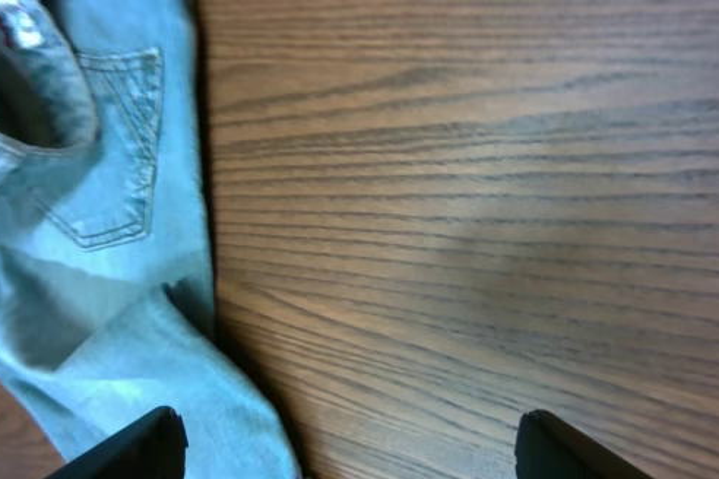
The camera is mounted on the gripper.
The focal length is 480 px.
[request] Lateral shift needed to align the end effector with the denim @ (47, 216)?
[reply] Estimate: 0.208 metres to the left.
[request] How far away does the denim @ (47, 216) sit from the point where this was shot?
[reply] The denim @ (47, 216) sits about 0.322 metres away.
